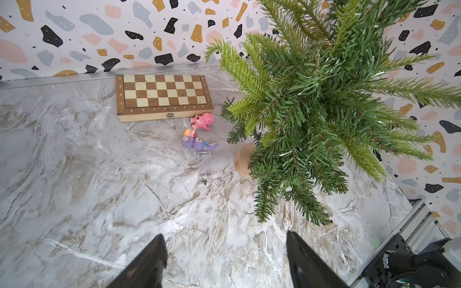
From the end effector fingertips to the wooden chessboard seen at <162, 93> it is 43 centimetres.
